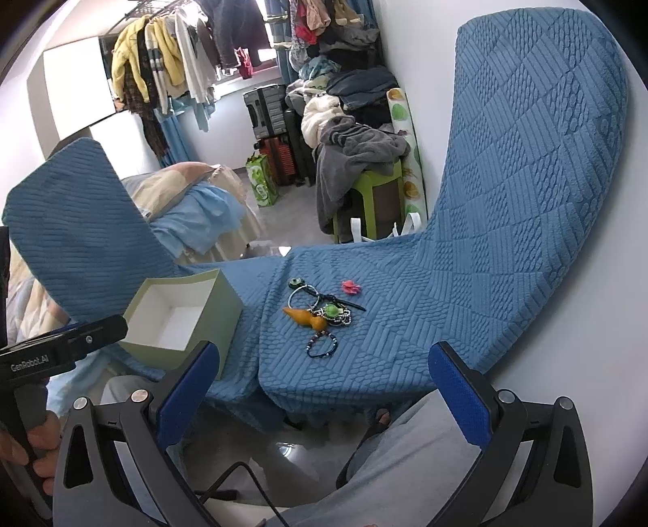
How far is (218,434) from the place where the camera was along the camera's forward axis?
668mm

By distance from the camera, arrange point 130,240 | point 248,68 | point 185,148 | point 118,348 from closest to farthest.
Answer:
point 118,348 < point 130,240 < point 248,68 < point 185,148

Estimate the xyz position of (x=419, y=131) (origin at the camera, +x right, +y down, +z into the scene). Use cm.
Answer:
(40.2, -56.7, 85.2)

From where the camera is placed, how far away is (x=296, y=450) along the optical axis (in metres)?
0.61

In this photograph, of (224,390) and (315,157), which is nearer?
(224,390)

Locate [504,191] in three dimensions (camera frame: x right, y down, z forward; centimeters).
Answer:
(24.0, -10.2, 24.9)

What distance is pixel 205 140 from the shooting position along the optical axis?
2.16 metres

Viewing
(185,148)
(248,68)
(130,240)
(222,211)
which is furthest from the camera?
(185,148)

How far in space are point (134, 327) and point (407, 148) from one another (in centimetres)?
107.0

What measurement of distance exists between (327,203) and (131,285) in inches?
32.04

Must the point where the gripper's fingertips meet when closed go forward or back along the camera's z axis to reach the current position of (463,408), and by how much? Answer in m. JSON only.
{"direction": "back", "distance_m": 0.057}

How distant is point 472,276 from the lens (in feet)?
1.16

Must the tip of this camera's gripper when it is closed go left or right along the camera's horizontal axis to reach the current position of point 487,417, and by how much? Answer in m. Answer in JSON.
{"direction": "right", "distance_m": 0.052}

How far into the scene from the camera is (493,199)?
280 millimetres

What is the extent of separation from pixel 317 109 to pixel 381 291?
1240 mm

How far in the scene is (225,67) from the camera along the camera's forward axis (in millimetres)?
1015

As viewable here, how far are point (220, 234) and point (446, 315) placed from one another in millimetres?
867

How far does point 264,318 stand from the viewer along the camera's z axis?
461mm

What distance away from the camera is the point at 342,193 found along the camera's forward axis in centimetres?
89.2

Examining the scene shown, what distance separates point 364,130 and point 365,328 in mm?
806

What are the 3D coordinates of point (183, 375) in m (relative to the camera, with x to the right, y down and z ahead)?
(-0.054, 0.041, 0.080)

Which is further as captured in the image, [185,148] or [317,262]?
[185,148]

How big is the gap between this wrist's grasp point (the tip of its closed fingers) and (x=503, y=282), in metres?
0.27

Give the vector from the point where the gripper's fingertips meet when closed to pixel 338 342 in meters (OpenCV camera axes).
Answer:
(0.029, 0.088, 0.287)

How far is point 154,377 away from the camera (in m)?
0.41

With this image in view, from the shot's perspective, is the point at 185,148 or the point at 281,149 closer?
the point at 281,149

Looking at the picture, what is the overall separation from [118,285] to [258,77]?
7.001ft
